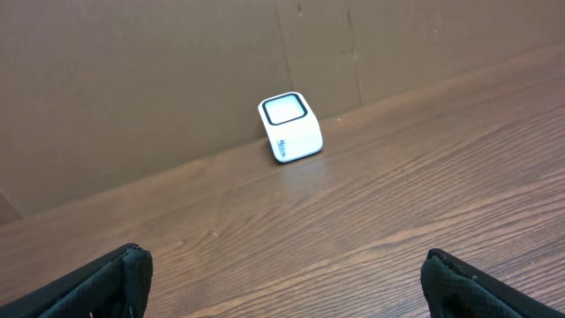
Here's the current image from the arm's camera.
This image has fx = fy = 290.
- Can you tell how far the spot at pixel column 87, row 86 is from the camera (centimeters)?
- It's roughly 52.9 centimeters from the lens.
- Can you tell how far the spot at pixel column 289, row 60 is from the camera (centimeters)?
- It's roughly 58.6 centimeters from the lens.
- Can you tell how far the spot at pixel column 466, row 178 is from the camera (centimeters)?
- It's roughly 36.3 centimeters from the lens.
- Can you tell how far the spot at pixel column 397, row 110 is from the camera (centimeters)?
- It's roughly 58.7 centimeters from the lens.
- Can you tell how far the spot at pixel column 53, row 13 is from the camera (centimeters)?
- It's roughly 47.2 centimeters from the lens.
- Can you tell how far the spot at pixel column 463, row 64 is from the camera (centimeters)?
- It's roughly 67.6 centimeters from the lens.
